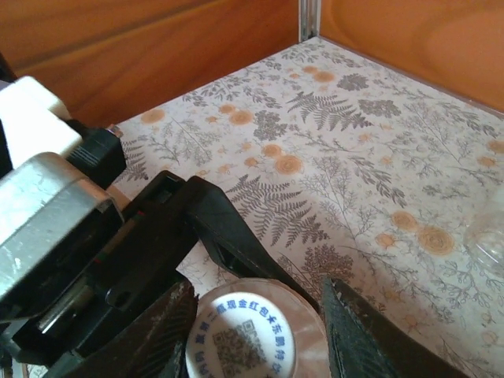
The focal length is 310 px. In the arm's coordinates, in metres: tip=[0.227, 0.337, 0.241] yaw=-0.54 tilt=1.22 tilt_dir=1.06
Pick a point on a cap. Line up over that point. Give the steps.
Cap: pixel (246, 337)
Where the gripper would land: (259, 294)
Error right in the picture ≈ -0.003 m
Error up in the picture ≈ -0.015 m
Picture right, in the arm's axes = (cos(yaw), sin(yaw)) = (cos(-0.54), sin(-0.54)) = (0.858, -0.514)
Picture up, in the arm's axes = (-sin(yaw), cos(yaw)) = (0.514, 0.858)
Move = error right * picture right + error up * picture up = -0.003 * (0.858, -0.514) + (-0.015) * (0.514, 0.858) = (-0.010, -0.011) m
New position = tip + move = (0.227, 0.337) + (-0.010, -0.011) = (0.217, 0.326) m
Distance to move = sqrt((-0.010)^2 + (-0.011)^2) = 0.015 m
Lined up already (within 0.02 m)? 0.015 < 0.02, so yes
